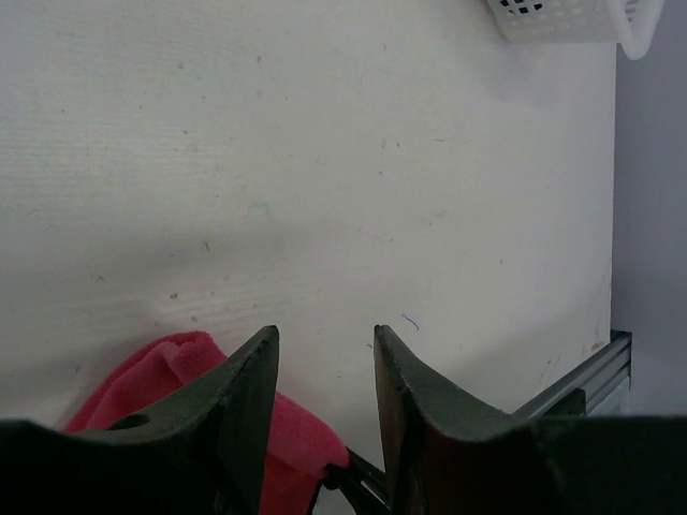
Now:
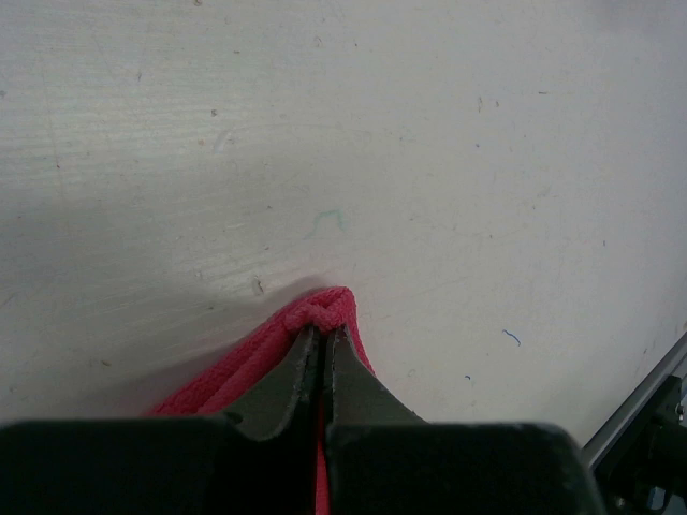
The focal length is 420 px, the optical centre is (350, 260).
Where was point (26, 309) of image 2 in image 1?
[58, 235]
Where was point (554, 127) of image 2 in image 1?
[450, 165]
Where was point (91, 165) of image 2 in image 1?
[106, 156]
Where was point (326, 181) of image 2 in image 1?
[259, 184]
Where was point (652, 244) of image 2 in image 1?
[552, 270]
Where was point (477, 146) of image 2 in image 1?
[380, 173]
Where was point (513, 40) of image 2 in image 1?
[412, 101]
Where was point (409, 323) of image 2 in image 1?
[319, 293]
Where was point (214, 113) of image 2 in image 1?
[185, 132]
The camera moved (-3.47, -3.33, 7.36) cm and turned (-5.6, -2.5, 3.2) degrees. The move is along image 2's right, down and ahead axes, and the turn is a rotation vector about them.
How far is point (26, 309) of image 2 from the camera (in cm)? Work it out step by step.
Match in image 1: (58, 235)
Lens distortion: small
Without the rotation = (58, 235) rotated by (5.6, 2.5, -3.2) degrees = (80, 210)
Disparity in y = 210 - 309 = -99 px
Pixels from centre = 210 - 260 = -50 px
Depth = (focal length * move down - pixels from centre * move ahead) / disparity = (420 * (-3.33) - (-50) * 7.36) / (-99) = (-1398.6 - (-368)) / (-99) = -1030.6 / (-99) = 10.4 cm
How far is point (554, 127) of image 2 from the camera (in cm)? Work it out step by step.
Match in image 1: (450, 165)
Lens distortion: small
Without the rotation = (450, 165) rotated by (5.6, 2.5, -3.2) degrees = (466, 113)
Disparity in x = 466 - 554 = -88 px
Pixels from centre = 466 - 350 = 116 px
Depth = (focal length * move right - pixels from centre * move ahead) / disparity = (420 * (-3.47) - 116 * 7.36) / (-88) = (-1457.4 - 853.76) / (-88) = -2311.16 / (-88) = 26.3 cm
